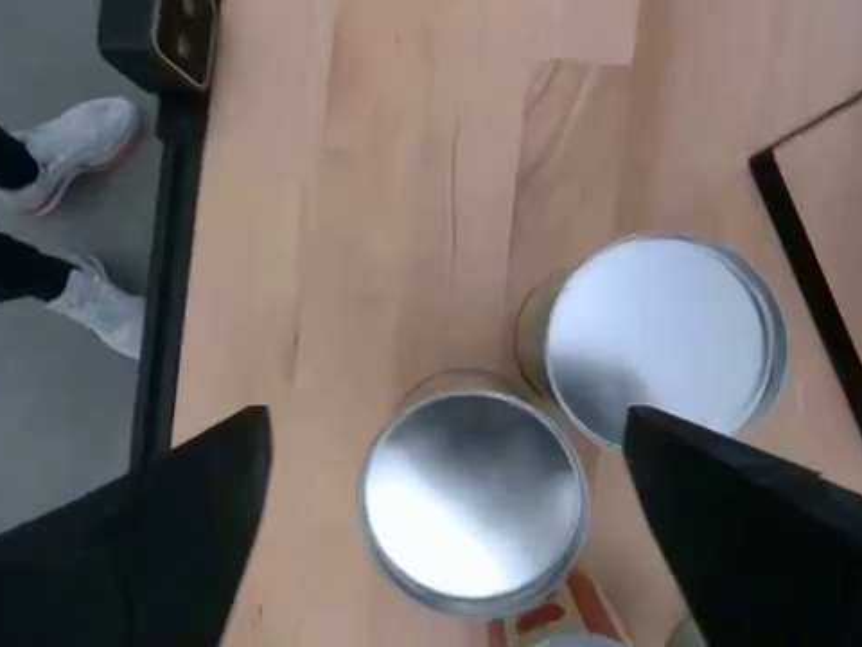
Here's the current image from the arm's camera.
How long is a straight line from the fingertips to the pale-topped can @ (661, 338)?
[A] 6.9in [B] 3.3in [C] 1.6in

[B]

Estimate the distance between the camera and the silver-topped can @ (473, 489).
[A] 6.6in [B] 10.0in [C] 23.0in [D] 15.1in

[A]

For alignment with the silver-topped can @ (473, 489), what lateral step should the arm take?

right: 0.4in

How far up or down in the gripper frame must the TCP shift to be aligned with the silver-topped can @ (473, 489)?
[A] down: 1.8in [B] up: 1.8in

[A]

